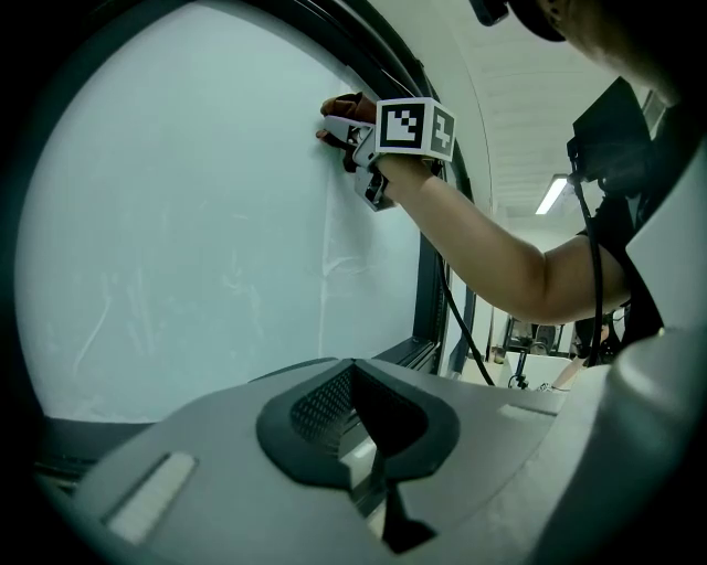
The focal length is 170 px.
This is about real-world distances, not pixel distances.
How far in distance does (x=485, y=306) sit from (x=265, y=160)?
10.572 ft

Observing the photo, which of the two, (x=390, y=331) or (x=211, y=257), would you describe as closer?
(x=211, y=257)

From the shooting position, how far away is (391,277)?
414 millimetres

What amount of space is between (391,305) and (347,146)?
1.181ft

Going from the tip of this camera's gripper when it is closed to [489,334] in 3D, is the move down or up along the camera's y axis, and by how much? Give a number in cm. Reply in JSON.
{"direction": "down", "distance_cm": 84.9}

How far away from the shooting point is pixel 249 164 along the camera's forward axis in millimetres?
164

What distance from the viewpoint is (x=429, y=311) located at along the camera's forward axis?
516 millimetres

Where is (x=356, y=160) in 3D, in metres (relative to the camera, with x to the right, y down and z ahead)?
(0.003, -0.168, 0.203)

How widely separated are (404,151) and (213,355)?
1.043 ft

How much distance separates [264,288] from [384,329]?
0.305 m

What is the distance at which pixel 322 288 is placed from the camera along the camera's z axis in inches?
10.14

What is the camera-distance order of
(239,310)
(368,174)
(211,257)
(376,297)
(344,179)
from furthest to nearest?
(376,297) → (344,179) → (368,174) → (239,310) → (211,257)

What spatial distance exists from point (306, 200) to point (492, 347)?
3.411 metres

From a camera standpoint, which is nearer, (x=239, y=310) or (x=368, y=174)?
(x=239, y=310)

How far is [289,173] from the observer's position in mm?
205

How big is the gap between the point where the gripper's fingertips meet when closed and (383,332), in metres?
0.310

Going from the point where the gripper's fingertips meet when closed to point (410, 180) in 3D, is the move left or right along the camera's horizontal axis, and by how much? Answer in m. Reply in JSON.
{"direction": "right", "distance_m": 0.066}

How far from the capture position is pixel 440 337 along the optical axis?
513mm

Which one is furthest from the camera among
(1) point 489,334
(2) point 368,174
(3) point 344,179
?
(1) point 489,334

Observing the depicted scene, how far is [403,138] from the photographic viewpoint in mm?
150

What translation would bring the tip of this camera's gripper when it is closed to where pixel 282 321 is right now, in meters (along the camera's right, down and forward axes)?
(-0.104, 0.002, 0.100)

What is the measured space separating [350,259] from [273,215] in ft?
0.501

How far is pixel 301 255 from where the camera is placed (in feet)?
0.748

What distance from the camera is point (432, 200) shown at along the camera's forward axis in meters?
0.192

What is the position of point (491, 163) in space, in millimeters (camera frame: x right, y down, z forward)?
(1710, -1467, 1476)

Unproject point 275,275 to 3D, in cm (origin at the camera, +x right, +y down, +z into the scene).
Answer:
(-10.1, -0.7, 20.2)

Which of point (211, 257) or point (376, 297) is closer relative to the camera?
point (211, 257)
